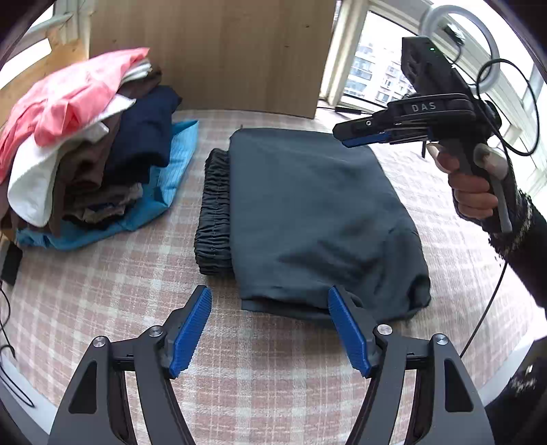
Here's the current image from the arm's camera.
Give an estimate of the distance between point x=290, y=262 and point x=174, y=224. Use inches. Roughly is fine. Approx. 6in
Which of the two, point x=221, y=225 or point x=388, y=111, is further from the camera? Point x=221, y=225
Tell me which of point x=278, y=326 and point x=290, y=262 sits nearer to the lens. Point x=290, y=262
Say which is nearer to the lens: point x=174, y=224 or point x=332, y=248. Point x=332, y=248
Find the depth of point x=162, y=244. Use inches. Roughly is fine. Approx. 9in
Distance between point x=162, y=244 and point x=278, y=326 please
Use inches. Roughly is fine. Approx. 6in
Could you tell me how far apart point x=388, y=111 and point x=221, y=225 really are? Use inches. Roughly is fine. Approx. 7in
